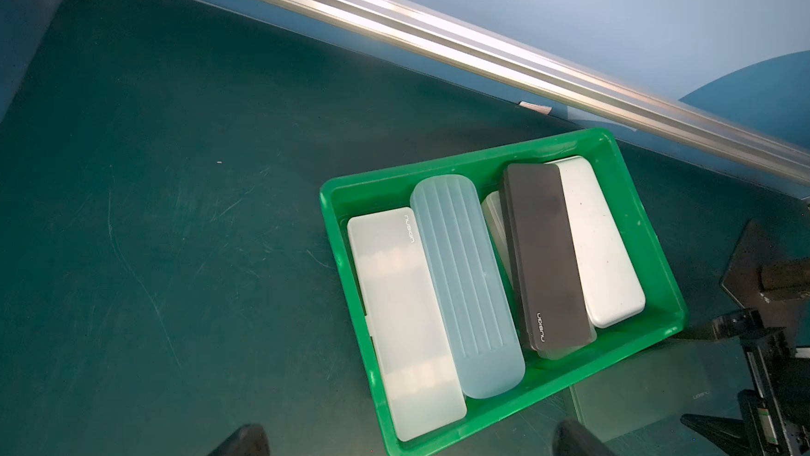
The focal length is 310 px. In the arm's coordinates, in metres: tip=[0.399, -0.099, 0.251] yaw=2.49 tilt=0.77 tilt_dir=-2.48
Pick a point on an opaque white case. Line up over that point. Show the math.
Opaque white case: pixel (598, 247)
Spot straight below the gripper: (362, 357)
Offset right in the image ≈ 0.282 m
Offset up in the image ≈ 0.110 m
Image right, in the arm's axes = (cos(yaw), sin(yaw)) = (cos(2.49), sin(2.49)) = (-0.795, 0.606)
Image up, in the arm's axes = (-sin(yaw), cos(yaw)) = (-0.606, -0.795)
Move = offset right × image right + offset up × image up = 0.282 × (-0.795, 0.606) + 0.110 × (-0.606, -0.795) = (-0.291, 0.083) m
New position = tip + move = (0.399, -0.099) + (-0.291, 0.083) = (0.108, -0.016) m
Length of the move = √((-0.291)² + 0.083²) = 0.303 m
Lined up already (within 0.02 m)? 0.303 ≥ 0.02, so no
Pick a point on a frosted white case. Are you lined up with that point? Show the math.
Frosted white case: pixel (401, 325)
Spot straight below the gripper: (362, 357)
Offset right in the image ≈ 0.035 m
Offset up in the image ≈ 0.025 m
Image right, in the arm's axes = (cos(yaw), sin(yaw)) = (cos(2.49), sin(2.49)) = (-0.795, 0.606)
Image up, in the arm's axes = (-sin(yaw), cos(yaw)) = (-0.606, -0.795)
Move = offset right × image right + offset up × image up = 0.035 × (-0.795, 0.606) + 0.025 × (-0.606, -0.795) = (-0.043, 0.001) m
New position = tip + move = (0.399, -0.099) + (-0.043, 0.001) = (0.356, -0.098) m
Length of the move = √((-0.043)² + 0.001²) = 0.043 m
Lined up (within 0.02 m)? 0.043 ≥ 0.02, so no
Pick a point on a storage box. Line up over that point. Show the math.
Storage box: pixel (453, 163)
Spot straight below the gripper: (362, 357)
Offset right in the image ≈ 0.090 m
Offset up in the image ≈ 0.182 m
Image right, in the arm's axes = (cos(yaw), sin(yaw)) = (cos(2.49), sin(2.49)) = (-0.795, 0.606)
Image up, in the arm's axes = (-sin(yaw), cos(yaw)) = (-0.606, -0.795)
Move = offset right × image right + offset up × image up = 0.090 × (-0.795, 0.606) + 0.182 × (-0.606, -0.795) = (-0.182, -0.090) m
New position = tip + move = (0.399, -0.099) + (-0.182, -0.090) = (0.217, -0.189) m
Length of the move = √((-0.182)² + (-0.090)²) = 0.203 m
Lined up already (within 0.02 m)? 0.203 ≥ 0.02, so no
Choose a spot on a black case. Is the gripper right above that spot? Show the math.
Black case: pixel (544, 257)
Spot straight below the gripper: (362, 357)
Offset right in the image ≈ 0.193 m
Offset up in the image ≈ 0.091 m
Image right, in the arm's axes = (cos(yaw), sin(yaw)) = (cos(2.49), sin(2.49)) = (-0.795, 0.606)
Image up, in the arm's axes = (-sin(yaw), cos(yaw)) = (-0.606, -0.795)
Move = offset right × image right + offset up × image up = 0.193 × (-0.795, 0.606) + 0.091 × (-0.606, -0.795) = (-0.209, 0.045) m
New position = tip + move = (0.399, -0.099) + (-0.209, 0.045) = (0.190, -0.054) m
Length of the move = √((-0.209)² + 0.045²) = 0.214 m
Lined up (within 0.02 m)? 0.214 ≥ 0.02, so no
